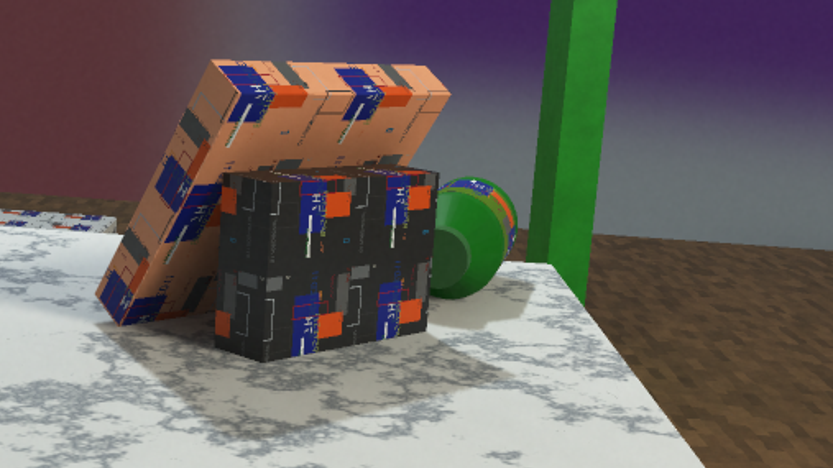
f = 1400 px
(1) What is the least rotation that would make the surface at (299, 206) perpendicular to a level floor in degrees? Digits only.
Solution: 0
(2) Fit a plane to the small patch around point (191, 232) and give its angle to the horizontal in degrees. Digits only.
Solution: 57
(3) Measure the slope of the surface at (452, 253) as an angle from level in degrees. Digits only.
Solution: 90
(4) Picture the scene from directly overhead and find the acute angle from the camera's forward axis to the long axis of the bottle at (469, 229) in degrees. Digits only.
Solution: 9
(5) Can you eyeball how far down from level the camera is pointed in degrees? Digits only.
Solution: 9
